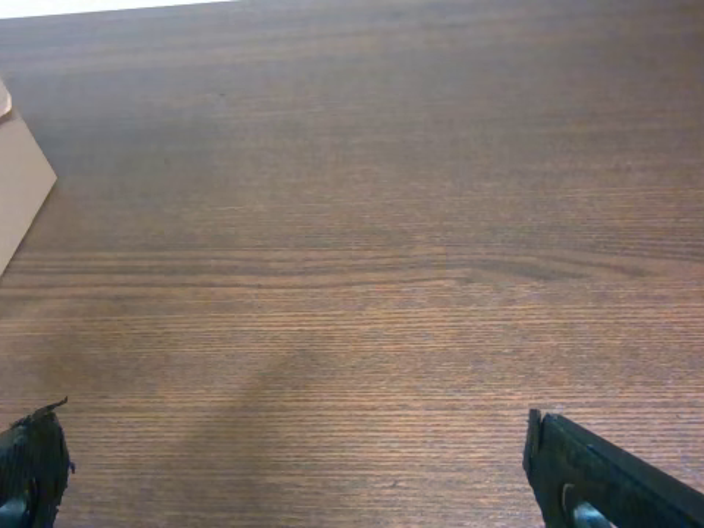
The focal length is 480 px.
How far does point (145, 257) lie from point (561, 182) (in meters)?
0.272

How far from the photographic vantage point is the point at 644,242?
0.966 ft

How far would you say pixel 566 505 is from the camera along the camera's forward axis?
88 mm

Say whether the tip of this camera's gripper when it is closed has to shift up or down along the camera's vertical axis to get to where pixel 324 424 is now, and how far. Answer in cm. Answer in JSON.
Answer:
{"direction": "down", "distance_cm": 3.9}

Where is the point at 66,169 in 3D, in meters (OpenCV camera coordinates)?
(-0.214, -0.071, 0.335)

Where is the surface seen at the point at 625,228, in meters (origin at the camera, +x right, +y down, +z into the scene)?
(0.162, -0.022, 0.302)

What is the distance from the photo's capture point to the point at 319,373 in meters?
0.234

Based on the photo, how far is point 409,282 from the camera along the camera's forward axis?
273mm

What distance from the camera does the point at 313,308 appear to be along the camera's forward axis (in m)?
0.259

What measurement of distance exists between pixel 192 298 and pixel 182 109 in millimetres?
203

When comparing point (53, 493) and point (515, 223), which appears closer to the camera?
point (53, 493)

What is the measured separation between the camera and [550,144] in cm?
35.6

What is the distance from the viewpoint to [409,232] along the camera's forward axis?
0.976 ft

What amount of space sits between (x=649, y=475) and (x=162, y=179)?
325 mm

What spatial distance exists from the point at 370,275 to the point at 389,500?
0.392ft

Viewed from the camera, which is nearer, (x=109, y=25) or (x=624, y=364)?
(x=624, y=364)

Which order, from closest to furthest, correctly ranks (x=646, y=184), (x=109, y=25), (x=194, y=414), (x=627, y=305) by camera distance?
(x=194, y=414)
(x=627, y=305)
(x=646, y=184)
(x=109, y=25)

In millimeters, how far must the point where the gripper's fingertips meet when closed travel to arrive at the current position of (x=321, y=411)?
132

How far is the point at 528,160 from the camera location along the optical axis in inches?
13.51

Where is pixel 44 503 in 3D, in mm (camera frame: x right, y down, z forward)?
(-56, 44, 81)

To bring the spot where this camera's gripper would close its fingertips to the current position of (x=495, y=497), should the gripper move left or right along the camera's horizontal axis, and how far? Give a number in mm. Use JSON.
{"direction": "right", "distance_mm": 68}

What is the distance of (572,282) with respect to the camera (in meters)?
0.275

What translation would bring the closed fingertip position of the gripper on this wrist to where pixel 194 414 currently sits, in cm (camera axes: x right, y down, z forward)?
(-6.4, 3.7, 12.4)

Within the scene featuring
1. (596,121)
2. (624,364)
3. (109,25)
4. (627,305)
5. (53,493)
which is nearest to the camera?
(53,493)

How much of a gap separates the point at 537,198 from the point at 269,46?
11.77 inches

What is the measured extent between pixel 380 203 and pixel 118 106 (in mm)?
252
